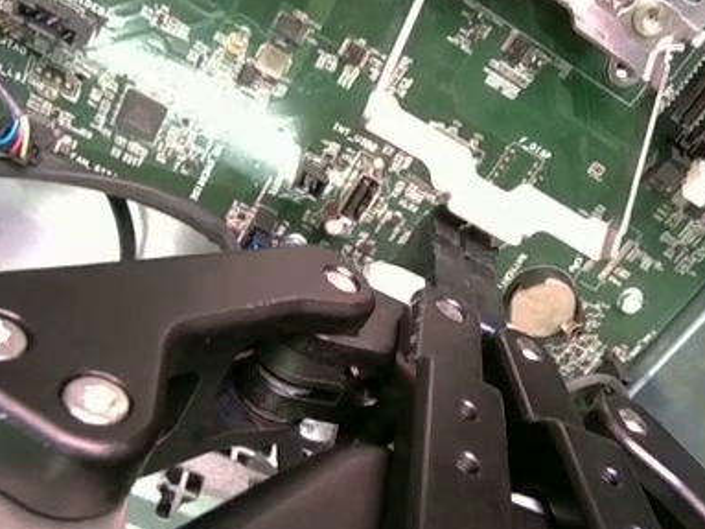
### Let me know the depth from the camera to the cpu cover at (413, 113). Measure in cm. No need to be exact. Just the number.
19

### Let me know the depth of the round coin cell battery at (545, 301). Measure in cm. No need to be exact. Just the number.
21

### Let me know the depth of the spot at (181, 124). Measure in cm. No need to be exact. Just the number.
19

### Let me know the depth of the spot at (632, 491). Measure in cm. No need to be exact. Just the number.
9

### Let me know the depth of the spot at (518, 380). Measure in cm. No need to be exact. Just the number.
12

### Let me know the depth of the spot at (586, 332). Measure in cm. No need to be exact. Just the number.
22

